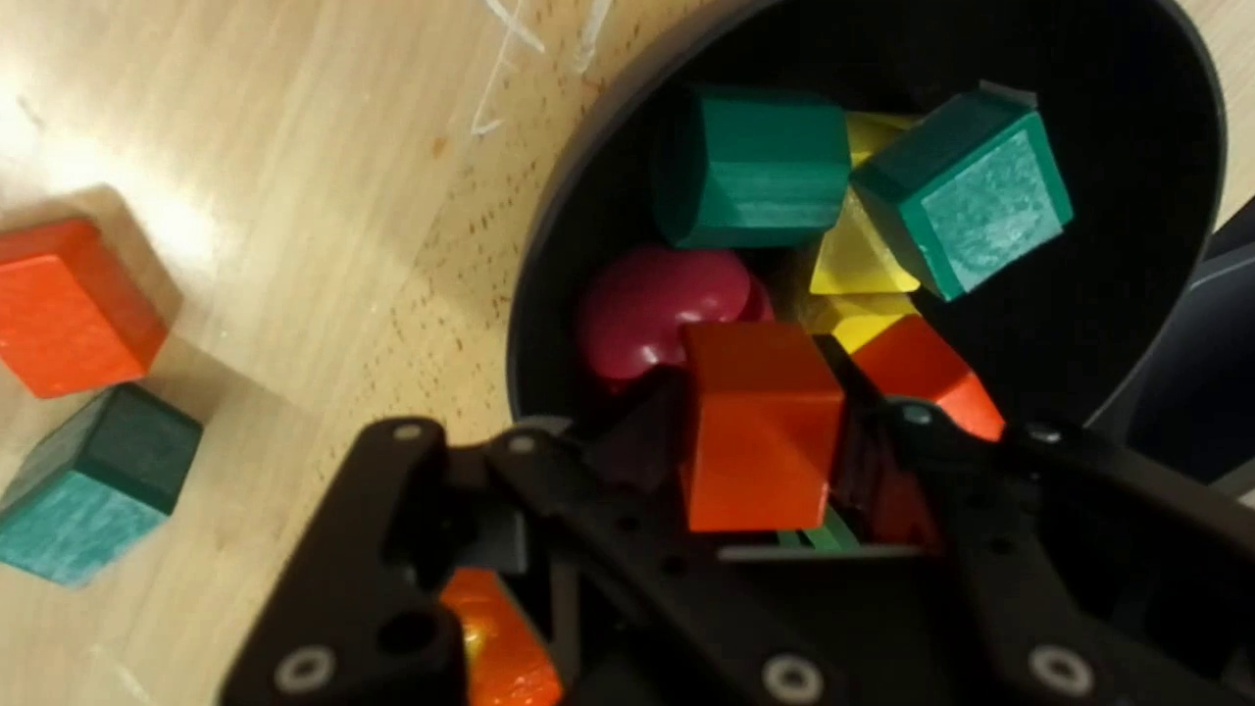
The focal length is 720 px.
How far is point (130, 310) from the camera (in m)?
0.187
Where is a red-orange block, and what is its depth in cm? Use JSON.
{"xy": [80, 322], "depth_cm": 17.5}
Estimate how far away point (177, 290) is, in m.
0.197
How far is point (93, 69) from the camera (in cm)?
16.5
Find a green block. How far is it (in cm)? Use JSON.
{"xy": [93, 488], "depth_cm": 18.2}
